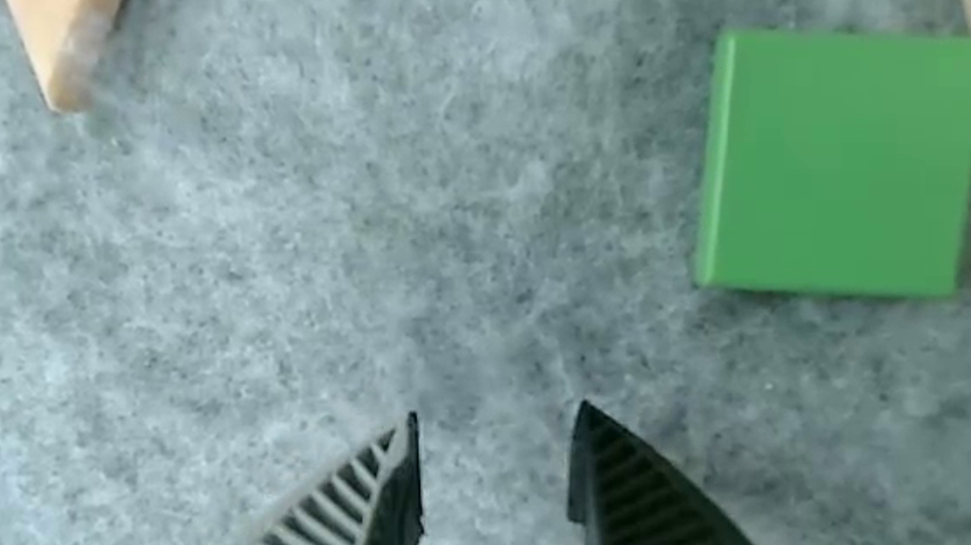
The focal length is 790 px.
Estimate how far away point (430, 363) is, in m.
0.133
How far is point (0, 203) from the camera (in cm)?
13.6
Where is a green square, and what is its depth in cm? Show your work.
Pixel: (845, 136)
Opposite edges: (838, 292), (851, 36)
Span in pixels = sqrt((851 - 838)**2 + (292 - 36)**2) = 256 px
Actual span ~ 3.5 cm
Depth = focal length * actual span / span in pixels = 790 * 3.5 / 256 = 10.8 cm
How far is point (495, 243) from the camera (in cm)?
12.7
